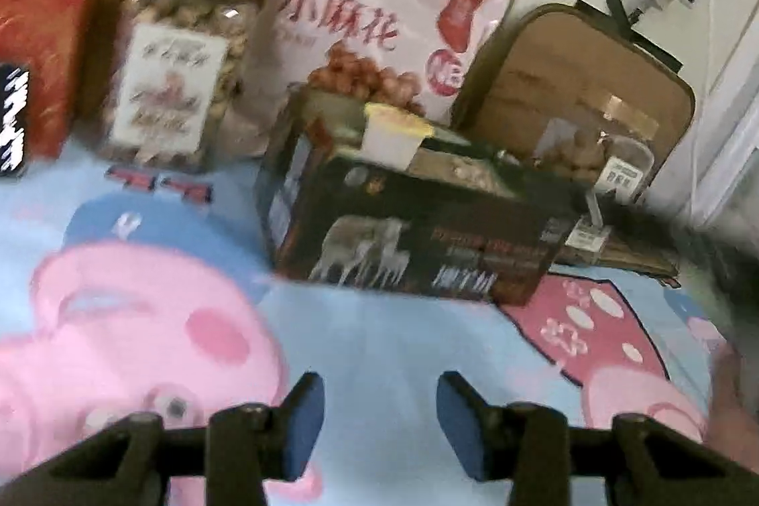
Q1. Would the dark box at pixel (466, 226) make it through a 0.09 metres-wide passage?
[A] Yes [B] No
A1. [B] No

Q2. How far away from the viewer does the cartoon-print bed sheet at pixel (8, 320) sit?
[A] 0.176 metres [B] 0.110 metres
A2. [A] 0.176 metres

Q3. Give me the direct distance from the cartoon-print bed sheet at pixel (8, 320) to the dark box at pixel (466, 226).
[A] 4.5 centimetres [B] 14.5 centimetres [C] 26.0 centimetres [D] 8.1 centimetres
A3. [C] 26.0 centimetres

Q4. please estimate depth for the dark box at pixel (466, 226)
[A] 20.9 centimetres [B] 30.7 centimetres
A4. [B] 30.7 centimetres

